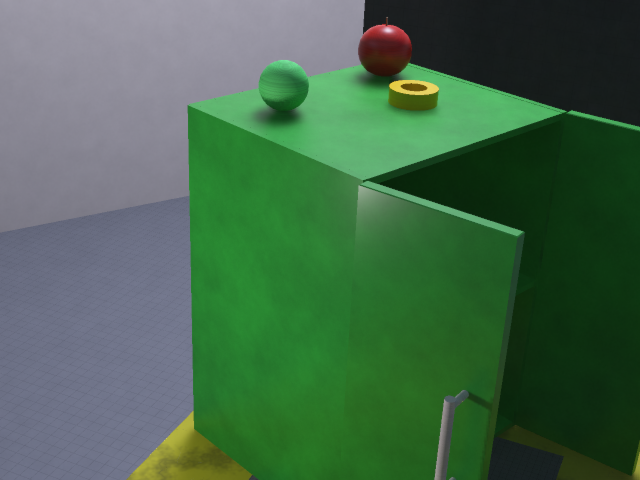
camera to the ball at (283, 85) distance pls Approx. 41.2 inches.
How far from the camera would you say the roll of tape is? Approx. 43.2 inches.
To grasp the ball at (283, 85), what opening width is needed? Approx. 2.1 inches.
